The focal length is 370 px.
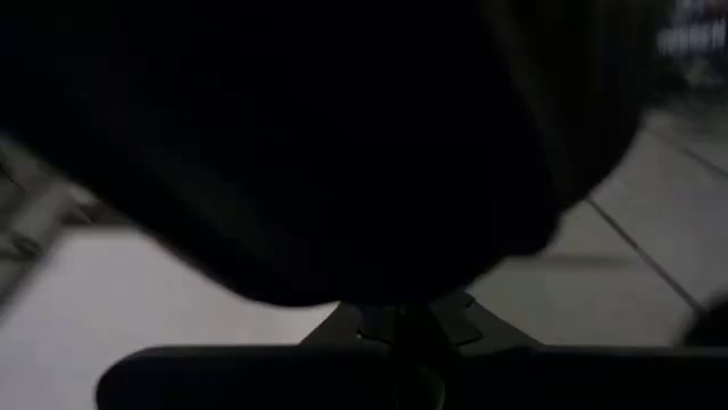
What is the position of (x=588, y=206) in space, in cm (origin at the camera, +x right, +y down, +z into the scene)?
(160.9, -1.2, 264.7)

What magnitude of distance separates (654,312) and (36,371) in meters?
2.416

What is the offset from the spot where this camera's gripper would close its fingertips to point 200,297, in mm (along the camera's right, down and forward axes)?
(-309, 142, 552)

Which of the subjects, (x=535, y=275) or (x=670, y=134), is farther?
(x=670, y=134)

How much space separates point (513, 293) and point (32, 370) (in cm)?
185.7

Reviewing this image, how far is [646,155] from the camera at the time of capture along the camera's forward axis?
3.458 metres

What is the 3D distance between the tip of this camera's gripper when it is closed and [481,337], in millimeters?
50

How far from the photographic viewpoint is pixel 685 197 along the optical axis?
289.4 cm

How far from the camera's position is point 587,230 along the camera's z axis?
2.409 meters

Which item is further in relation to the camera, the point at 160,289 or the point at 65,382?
the point at 160,289

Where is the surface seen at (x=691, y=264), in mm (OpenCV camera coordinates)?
(1985, 344, 2227)

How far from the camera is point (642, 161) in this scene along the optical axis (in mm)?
3353

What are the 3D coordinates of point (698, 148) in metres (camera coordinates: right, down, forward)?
(3.185, -0.572, 3.488)

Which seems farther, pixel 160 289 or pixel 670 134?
pixel 670 134

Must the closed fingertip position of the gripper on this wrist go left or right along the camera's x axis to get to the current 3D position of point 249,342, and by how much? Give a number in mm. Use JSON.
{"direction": "left", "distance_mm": 202}

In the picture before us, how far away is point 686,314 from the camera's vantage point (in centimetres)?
189.7

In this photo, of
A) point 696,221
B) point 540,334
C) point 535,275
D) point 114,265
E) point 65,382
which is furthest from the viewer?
point 696,221

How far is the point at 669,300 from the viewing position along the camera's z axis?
1968 millimetres

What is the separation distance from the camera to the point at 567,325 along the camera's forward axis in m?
1.768

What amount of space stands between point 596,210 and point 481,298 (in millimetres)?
1392

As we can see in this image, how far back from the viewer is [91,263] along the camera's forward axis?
0.691 meters

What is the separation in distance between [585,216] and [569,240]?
362 millimetres

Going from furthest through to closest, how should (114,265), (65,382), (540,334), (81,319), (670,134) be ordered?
(670,134) → (540,334) → (114,265) → (81,319) → (65,382)

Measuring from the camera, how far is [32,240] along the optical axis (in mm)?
685

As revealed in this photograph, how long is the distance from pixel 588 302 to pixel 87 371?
209.2 centimetres

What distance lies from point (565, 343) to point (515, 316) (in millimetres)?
239

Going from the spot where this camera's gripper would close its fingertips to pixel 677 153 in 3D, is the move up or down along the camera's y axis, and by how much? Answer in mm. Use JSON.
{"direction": "up", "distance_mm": 563}
